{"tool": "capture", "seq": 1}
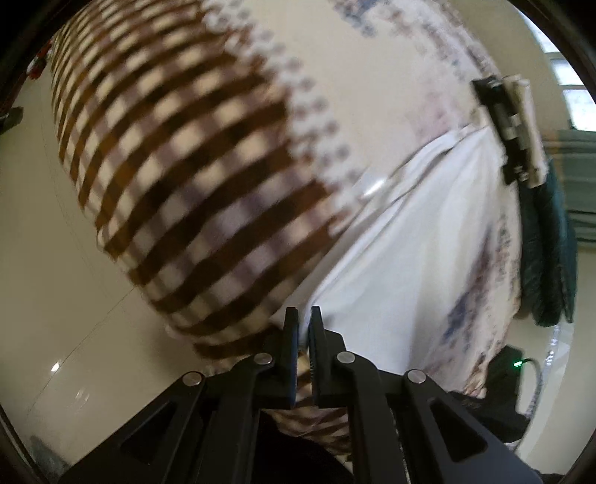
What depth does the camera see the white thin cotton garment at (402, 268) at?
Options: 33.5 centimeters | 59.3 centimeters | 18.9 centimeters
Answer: 18.9 centimeters
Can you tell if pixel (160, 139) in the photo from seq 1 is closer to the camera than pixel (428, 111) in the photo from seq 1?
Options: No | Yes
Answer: Yes
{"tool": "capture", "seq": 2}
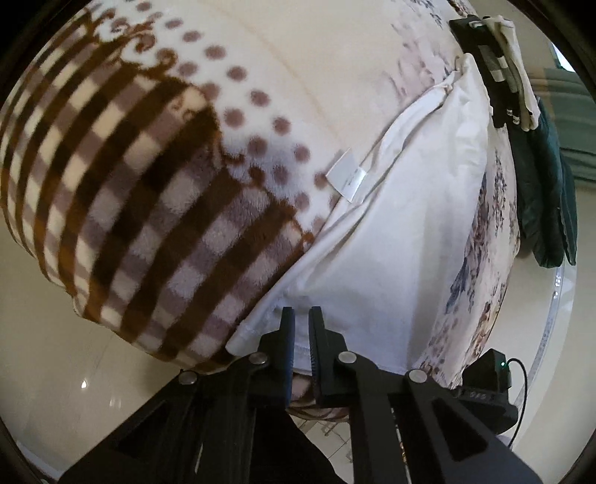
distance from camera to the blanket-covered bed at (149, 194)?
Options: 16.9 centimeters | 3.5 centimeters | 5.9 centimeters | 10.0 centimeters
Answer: 10.0 centimeters
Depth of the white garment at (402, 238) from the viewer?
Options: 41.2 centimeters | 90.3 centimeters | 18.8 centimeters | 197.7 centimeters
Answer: 18.8 centimeters
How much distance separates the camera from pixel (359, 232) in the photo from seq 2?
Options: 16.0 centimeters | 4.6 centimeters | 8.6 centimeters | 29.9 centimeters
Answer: 16.0 centimeters
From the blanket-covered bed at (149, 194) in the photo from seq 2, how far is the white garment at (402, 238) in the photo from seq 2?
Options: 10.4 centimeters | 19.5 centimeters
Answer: 19.5 centimeters
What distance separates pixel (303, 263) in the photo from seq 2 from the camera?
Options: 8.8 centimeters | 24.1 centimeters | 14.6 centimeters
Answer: 14.6 centimeters
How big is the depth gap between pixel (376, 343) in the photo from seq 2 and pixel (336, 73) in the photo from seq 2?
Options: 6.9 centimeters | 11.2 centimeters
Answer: 6.9 centimeters
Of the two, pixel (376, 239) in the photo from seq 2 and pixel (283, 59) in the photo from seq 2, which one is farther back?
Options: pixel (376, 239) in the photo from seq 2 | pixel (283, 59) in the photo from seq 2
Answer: pixel (376, 239) in the photo from seq 2
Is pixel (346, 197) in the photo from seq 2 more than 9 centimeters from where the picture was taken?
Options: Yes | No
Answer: Yes
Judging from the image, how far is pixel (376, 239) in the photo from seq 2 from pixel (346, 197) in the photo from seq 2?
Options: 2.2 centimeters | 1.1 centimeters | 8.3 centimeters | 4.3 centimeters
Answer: 4.3 centimeters
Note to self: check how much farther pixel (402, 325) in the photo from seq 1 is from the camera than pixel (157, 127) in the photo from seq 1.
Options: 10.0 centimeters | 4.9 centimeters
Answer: 10.0 centimeters
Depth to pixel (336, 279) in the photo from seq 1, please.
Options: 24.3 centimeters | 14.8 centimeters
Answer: 14.8 centimeters
